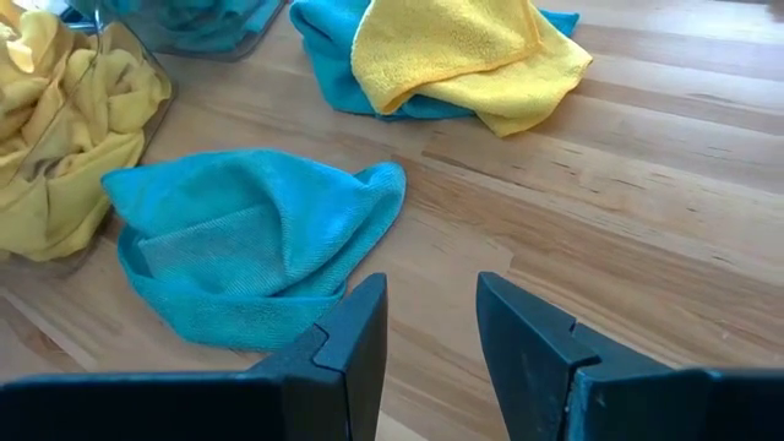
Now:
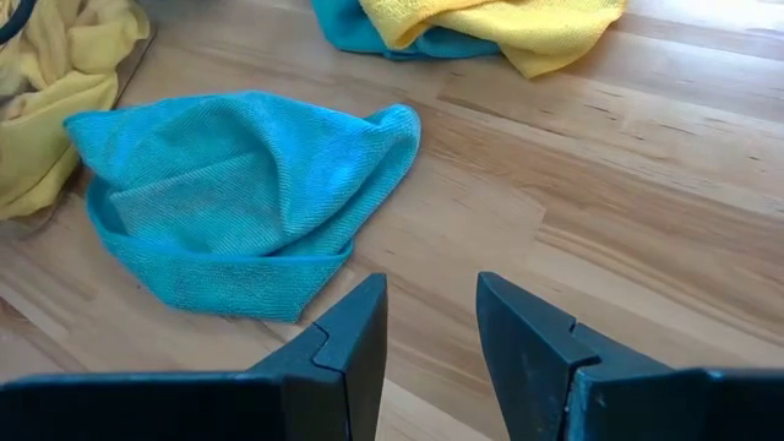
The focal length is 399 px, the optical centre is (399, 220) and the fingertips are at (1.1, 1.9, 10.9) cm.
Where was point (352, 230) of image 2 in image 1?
[344, 274]
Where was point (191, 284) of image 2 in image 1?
[206, 321]
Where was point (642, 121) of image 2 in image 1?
[598, 176]
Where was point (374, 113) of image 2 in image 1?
[365, 169]
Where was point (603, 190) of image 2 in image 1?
[563, 238]
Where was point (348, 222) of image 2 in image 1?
[341, 266]
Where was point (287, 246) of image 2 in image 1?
[288, 288]
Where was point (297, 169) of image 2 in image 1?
[297, 220]
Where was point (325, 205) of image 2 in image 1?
[321, 252]
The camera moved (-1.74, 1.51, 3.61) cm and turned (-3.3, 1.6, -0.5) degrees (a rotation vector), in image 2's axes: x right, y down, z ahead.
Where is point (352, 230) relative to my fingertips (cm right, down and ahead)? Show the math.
In image 1: (344, 274)
Lens distortion: small
With the camera's turn undone = (344, 274) rotated by (3.3, -1.6, 0.5) degrees = (333, 250)
Disparity in y = 250 - 230 = 20 px
Pixels from centre = 250 - 220 = 30 px
Depth = (focal length · move down - pixels from centre · move ahead) / disparity = (399 · 1.51 - 30 · 3.61) / 20 = (602.49 - 108.3) / 20 = 494.19 / 20 = 24.7 cm
Right of the camera = (x - centre x) · depth / focal length = (352 - 399) · 24.7 / 399 = -2.9 cm
Down from the camera = (y - centre y) · depth / focal length = (230 - 220) · 24.7 / 399 = 0.6 cm
Offset = (right, down, depth) - fingertips = (-2.9, 0.6, 24.7) - (1.1, 1.9, 10.9) = (-4.0, -1.3, 13.8) cm
Between the fingers? no
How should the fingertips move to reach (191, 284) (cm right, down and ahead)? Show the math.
In image 1: (206, 321)
Lens distortion: small, but the point shifts too little to triangulate reliably
Estimated depth ≈ 24.8 cm
Right of the camera ≈ -13.1 cm
Down from the camera ≈ 4.0 cm
Offset = (right, down, depth) - fingertips = (-13.1, 4.0, 24.8) - (1.1, 1.9, 10.9) = (-14.2, 2.1, 13.9) cm
Between the fingers? no
